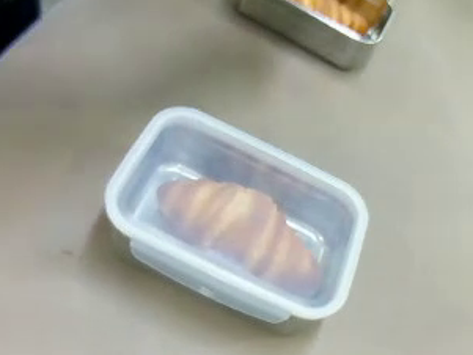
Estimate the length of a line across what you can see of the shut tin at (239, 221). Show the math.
Real size ≈ 19.7 cm
Endpoints: (121, 163), (352, 276)
Size in the image = √((352 - 121)² + (276 - 163)²) = 257 px
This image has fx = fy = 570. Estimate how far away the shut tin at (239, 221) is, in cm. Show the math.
Depth = focal length · real size / size in the image = 570 · 19.7 / 257 = 43.7 cm
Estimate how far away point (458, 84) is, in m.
0.71
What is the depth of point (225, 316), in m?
0.44
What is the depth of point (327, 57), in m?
0.64
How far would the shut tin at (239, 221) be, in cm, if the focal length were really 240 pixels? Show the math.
Depth = focal length · real size / size in the image = 240 · 19.7 / 257 = 18.4 cm
